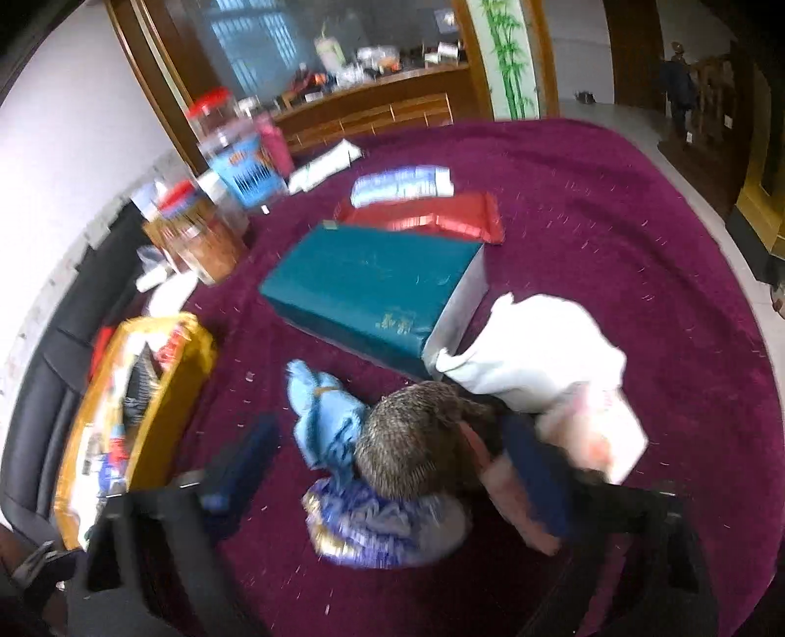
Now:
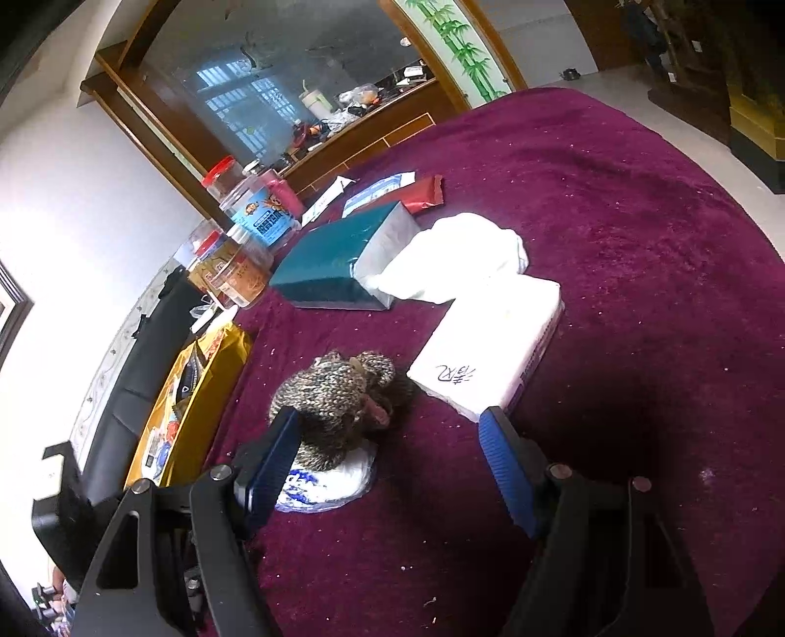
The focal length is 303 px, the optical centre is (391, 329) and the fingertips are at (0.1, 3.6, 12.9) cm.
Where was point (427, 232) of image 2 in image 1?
[509, 304]
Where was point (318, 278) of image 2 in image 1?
[353, 326]
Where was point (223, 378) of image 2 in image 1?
[183, 400]
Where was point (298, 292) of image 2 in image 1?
[305, 319]
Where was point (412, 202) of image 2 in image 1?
[459, 226]
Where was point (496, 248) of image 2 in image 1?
[599, 363]
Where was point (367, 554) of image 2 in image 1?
out of view
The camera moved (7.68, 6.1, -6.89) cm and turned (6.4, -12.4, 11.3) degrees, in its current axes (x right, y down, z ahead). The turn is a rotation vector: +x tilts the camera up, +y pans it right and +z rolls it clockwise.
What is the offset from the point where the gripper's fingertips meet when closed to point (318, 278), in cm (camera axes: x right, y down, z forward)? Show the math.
In image 1: (353, 326)
Lens distortion: small
Without the rotation = (353, 326) rotated by (-6.4, 12.4, -11.3) degrees = (422, 361)
Disparity in x = 422 - 318 = 104 px
Pixels from centre = 422 - 391 = 31 px
Depth = (focal length * move right - pixels from centre * move ahead) / disparity = (303 * 7.68 - 31 * (-6.89)) / 104 = (2327.04 - (-213.59)) / 104 = 2540.63 / 104 = 24.4 cm
Right of the camera ≈ -6.1 cm
Down from the camera ≈ -4.3 cm
From the fingertips = (right, down, depth) - fingertips = (-6.1, -4.3, 24.4) - (0.1, 3.6, 12.9) = (-6.2, -7.9, 11.5) cm
If I closed now, would that point be between the fingertips? no
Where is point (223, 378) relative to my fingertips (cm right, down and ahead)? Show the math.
In image 1: (183, 400)
Lens distortion: too large to triangulate
Depth ≈ 30.9 cm
Right of the camera ≈ -19.5 cm
Down from the camera ≈ 5.6 cm
From the fingertips = (right, down, depth) - fingertips = (-19.5, 5.6, 30.9) - (0.1, 3.6, 12.9) = (-19.6, 2.0, 18.0) cm
If I closed now, would that point be between the fingertips? no
